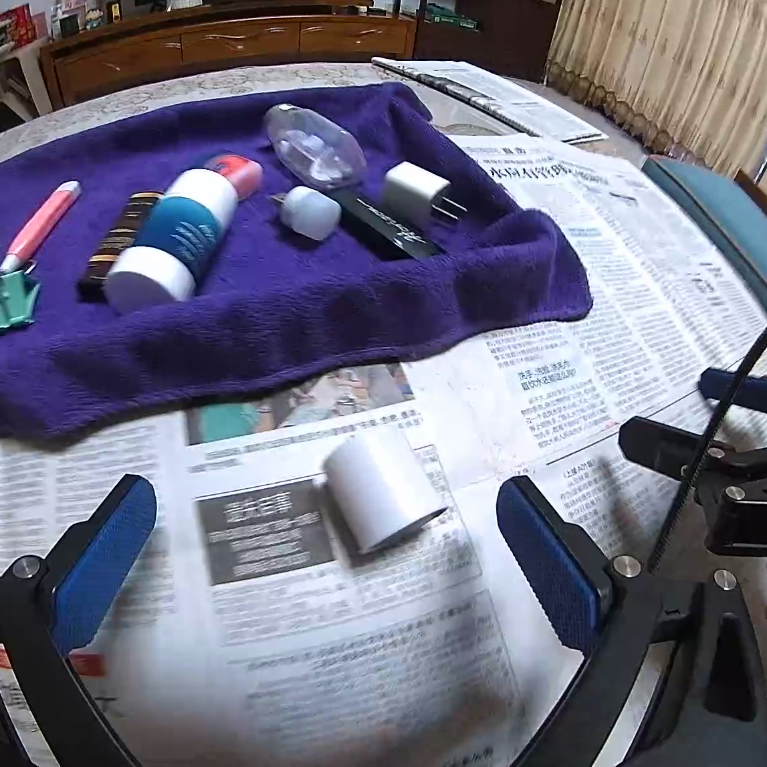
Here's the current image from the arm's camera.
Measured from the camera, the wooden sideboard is 1478 millimetres away.
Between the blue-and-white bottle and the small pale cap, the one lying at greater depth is the small pale cap.
